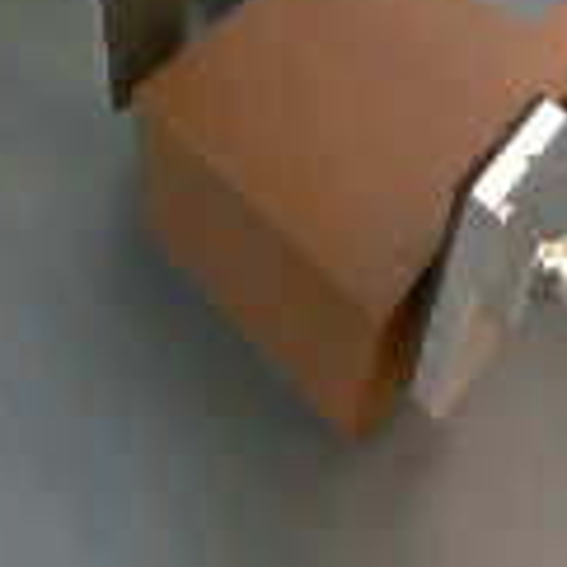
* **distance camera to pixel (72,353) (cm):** 14.7
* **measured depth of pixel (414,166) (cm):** 13.8
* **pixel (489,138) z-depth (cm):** 14.4
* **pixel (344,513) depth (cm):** 13.5
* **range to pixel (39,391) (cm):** 14.2
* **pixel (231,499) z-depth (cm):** 13.5
